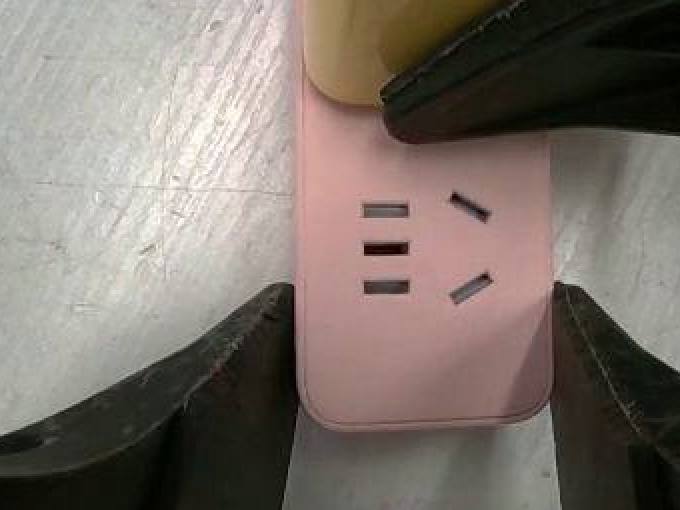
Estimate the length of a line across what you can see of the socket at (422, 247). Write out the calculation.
Real size ≈ 4.3 cm
Edge pixels: (297, 247), (551, 247)
Size in pixels = 551 - 297 = 254 px
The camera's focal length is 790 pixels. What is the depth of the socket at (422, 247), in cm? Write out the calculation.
Distance = focal length * real size / size in pixels = 790 * 4.3 / 254 = 13.4 cm
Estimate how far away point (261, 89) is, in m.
0.15
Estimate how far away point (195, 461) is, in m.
0.09
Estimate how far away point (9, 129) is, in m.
0.14
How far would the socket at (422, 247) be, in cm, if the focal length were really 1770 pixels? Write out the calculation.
Distance = focal length * real size / size in pixels = 1770 * 4.3 / 254 = 30.0 cm
